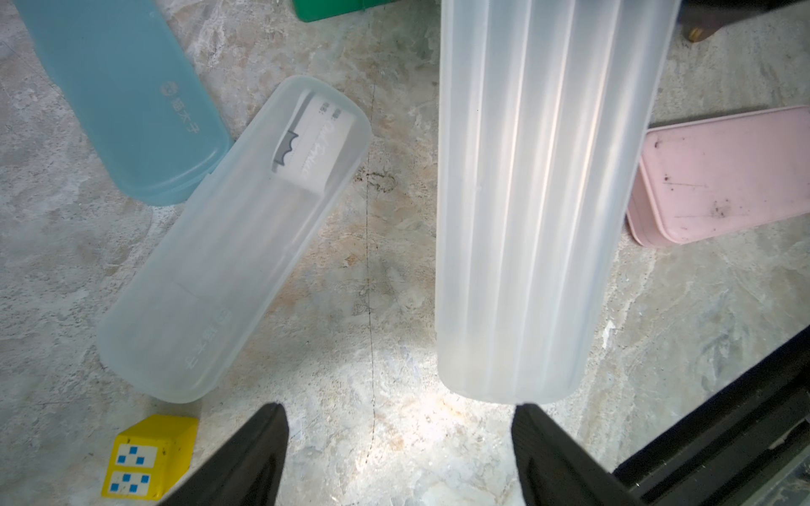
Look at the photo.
From the tips of the fingers, how far is it to the ribbed case at (538,197)?
roughly 92 millimetres
For alignment with the yellow cube, what lateral step should the arm take?
left: 135 millimetres
Which way and how far, horizontally and vertically, to line the fingers up with the blue case at (123,87)?
left: 185 millimetres / up: 96 millimetres
Does the pink case at (722,176) appear on the left or right relative to the tool tip?
right
In gripper-forward terms, how far away is the pink case at (722,176) from the tips?
roughly 162 millimetres
